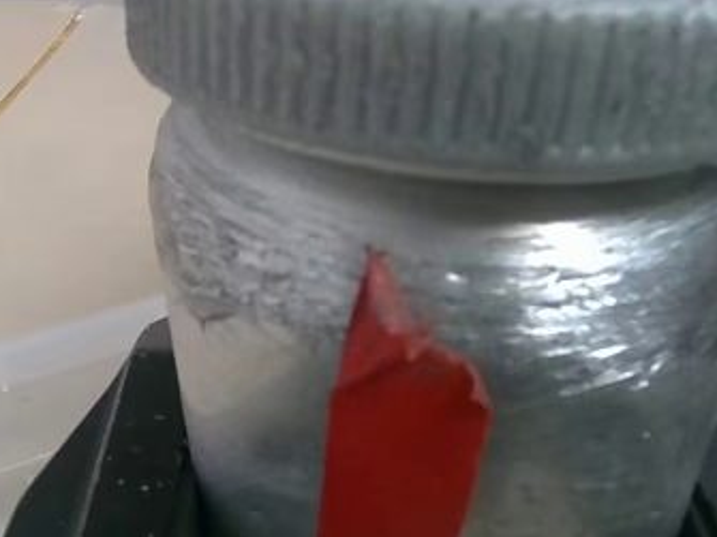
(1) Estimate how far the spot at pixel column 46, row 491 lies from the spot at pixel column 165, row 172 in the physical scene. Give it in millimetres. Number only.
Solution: 26
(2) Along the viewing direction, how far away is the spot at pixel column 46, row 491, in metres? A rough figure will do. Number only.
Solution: 0.06
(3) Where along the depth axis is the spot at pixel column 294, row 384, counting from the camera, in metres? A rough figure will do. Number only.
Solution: 0.06
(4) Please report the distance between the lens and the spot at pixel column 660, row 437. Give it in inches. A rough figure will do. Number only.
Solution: 2
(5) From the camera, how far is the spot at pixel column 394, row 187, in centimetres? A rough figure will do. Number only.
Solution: 5
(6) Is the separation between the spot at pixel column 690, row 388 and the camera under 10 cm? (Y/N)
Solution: Y
